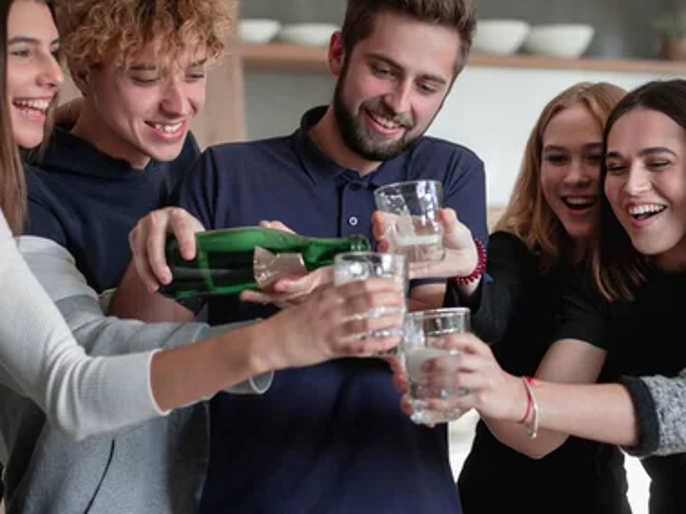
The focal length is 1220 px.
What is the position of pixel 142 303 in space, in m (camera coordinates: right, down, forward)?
(-0.25, 0.06, 1.50)

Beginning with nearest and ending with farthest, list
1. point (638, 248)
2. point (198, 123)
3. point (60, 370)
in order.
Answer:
point (60, 370) < point (638, 248) < point (198, 123)

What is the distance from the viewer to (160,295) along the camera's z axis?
148cm

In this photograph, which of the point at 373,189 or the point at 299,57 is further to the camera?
the point at 299,57

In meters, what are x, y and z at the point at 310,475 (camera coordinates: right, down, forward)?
(-0.04, 0.26, 1.45)

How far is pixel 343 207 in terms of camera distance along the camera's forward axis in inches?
61.5

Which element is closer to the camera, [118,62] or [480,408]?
[480,408]

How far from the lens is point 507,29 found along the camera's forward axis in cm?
422

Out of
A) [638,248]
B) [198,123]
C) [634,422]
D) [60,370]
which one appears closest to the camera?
[60,370]

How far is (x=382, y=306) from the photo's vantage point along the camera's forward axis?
1.09 m

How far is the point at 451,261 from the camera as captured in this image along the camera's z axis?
4.63 ft

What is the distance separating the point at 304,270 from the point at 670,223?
537 mm

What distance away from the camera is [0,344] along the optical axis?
46.0 inches

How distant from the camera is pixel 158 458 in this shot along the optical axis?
1534 millimetres

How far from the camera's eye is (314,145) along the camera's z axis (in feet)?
5.26

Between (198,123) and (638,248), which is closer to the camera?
(638,248)

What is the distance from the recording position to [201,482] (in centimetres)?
158

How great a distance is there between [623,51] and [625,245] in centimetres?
335

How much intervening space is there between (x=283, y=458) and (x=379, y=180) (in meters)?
0.38

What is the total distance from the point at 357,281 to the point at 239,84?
258 cm

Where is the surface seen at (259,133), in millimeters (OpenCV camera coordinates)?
(-276, -413, 4056)

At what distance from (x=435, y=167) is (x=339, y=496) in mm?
465

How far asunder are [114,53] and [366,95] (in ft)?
1.10
